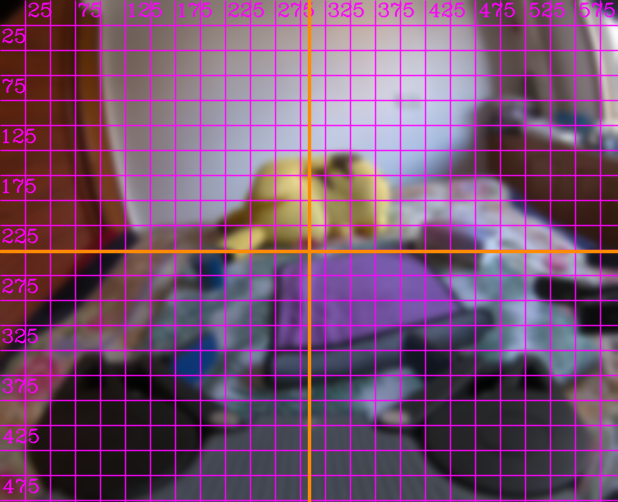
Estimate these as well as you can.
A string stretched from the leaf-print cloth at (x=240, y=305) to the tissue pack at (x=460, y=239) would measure 42.7 centimeters.
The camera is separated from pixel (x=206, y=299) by 50.5 centimeters.
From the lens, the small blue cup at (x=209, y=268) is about 50.8 centimeters away.
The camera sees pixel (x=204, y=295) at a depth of 51.7 centimeters.
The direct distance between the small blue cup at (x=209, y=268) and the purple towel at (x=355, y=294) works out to 26.8 centimeters.
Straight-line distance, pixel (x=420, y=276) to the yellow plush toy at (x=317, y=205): 33.3 centimeters.
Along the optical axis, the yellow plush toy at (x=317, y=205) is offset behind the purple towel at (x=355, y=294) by 24.5 centimeters.
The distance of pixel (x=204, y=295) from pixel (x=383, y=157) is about 149.5 centimeters.
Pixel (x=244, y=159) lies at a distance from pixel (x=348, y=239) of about 117.5 centimeters.
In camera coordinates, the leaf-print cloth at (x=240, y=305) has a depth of 47.6 centimeters.
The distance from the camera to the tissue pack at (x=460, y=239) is 50.5 centimeters.
